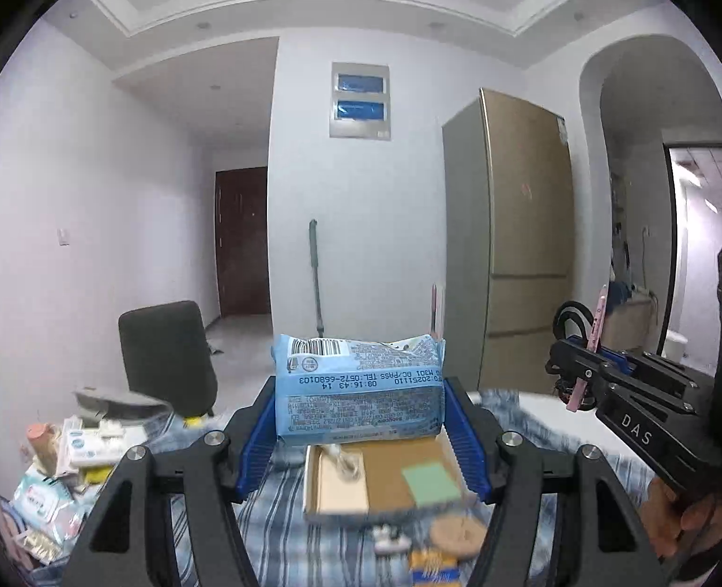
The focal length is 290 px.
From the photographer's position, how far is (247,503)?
322mm

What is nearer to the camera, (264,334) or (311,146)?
(311,146)

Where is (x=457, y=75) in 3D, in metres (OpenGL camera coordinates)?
(0.599, 1.390, -1.366)

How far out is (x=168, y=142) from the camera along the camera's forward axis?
6.986ft

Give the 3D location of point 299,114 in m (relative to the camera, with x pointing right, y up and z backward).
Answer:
(-0.330, 0.963, -1.308)

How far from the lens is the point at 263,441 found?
8.1 centimetres

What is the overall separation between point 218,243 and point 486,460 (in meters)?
4.369

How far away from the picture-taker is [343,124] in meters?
1.354

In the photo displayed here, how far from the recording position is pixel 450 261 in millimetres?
1505

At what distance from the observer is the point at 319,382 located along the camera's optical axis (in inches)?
3.91

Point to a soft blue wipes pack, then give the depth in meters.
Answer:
(359, 388), 0.100 meters

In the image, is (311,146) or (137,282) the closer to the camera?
(311,146)

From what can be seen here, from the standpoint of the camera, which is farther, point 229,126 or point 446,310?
point 229,126

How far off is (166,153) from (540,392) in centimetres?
357.4

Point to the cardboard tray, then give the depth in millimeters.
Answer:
(387,478), 395 millimeters

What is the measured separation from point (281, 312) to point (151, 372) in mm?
759

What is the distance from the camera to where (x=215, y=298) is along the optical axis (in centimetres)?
380.0

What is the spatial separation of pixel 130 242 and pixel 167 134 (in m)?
1.240

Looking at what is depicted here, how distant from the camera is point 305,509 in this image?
291mm
